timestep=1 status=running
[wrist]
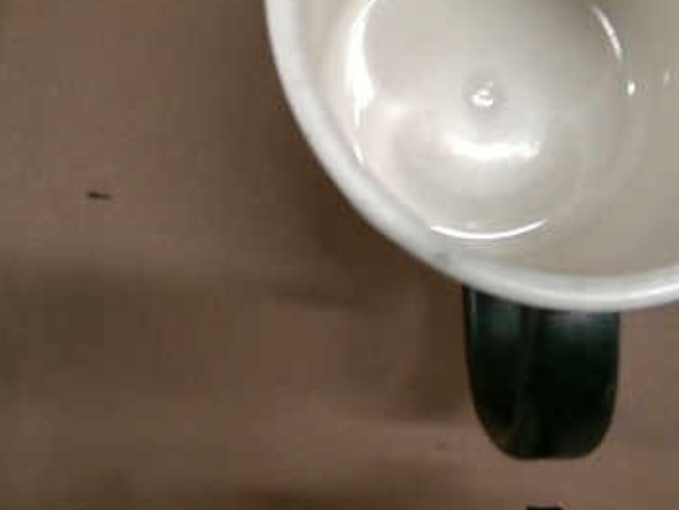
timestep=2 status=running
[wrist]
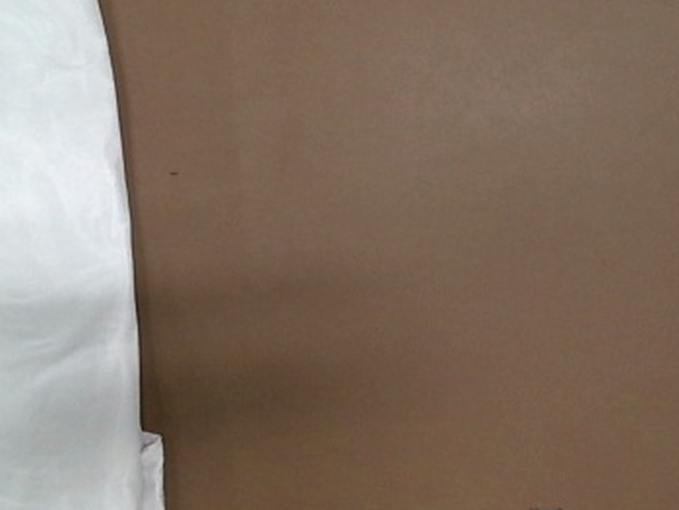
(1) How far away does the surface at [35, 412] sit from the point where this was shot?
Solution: 65.3 cm
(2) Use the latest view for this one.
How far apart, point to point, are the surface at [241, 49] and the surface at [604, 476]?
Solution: 47.0 cm
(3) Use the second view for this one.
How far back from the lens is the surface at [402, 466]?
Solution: 64.5 cm
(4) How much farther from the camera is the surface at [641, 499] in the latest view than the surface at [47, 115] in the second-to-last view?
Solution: 43.6 cm
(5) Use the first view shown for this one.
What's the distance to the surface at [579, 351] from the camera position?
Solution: 12.1 cm
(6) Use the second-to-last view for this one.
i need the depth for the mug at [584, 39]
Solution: 18.3 cm
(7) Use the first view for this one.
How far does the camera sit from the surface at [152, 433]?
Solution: 19.4 cm
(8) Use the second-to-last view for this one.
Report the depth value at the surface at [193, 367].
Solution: 19.4 cm
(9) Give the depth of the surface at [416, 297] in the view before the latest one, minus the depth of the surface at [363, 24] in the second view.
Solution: -41.2 cm
